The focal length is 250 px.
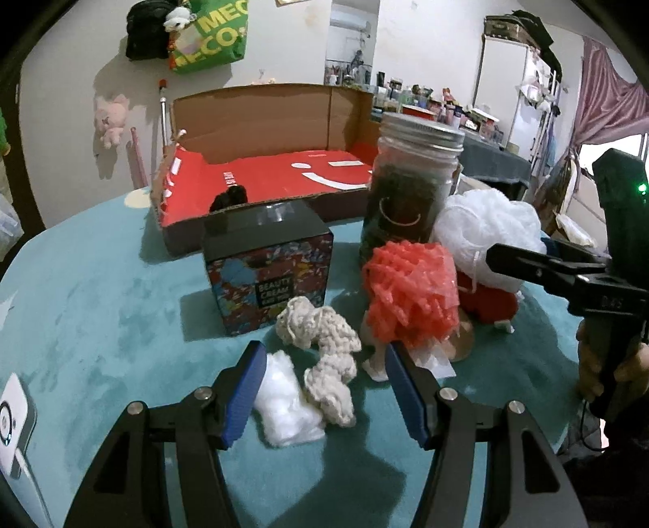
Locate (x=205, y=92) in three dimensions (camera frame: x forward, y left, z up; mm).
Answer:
(276, 189, 300)

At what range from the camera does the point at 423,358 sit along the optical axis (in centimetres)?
13.0

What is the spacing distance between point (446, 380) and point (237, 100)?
1.495ft

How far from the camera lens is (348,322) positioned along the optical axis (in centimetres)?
16.6

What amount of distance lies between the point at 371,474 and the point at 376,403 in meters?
0.04

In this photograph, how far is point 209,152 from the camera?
0.35 m

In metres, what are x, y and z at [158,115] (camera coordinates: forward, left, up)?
(0.762, 0.771, 0.770)

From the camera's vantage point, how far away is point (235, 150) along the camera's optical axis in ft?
1.22

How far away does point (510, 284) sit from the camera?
14.0 cm

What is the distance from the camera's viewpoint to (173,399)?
0.11 m

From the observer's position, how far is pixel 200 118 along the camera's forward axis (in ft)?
0.99

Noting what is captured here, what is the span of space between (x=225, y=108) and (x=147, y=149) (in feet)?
3.09

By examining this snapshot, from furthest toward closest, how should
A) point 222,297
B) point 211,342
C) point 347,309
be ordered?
point 347,309, point 211,342, point 222,297

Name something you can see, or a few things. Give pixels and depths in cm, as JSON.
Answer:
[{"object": "white cotton wad", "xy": [283, 406], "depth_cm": 10.3}, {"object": "open cardboard box", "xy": [259, 118], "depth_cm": 34.9}, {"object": "printed beauty cream box", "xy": [267, 276], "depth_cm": 12.7}]

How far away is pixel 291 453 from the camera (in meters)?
0.10

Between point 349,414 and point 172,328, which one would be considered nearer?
point 349,414

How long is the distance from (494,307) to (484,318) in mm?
12

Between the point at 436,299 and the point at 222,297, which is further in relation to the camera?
the point at 222,297
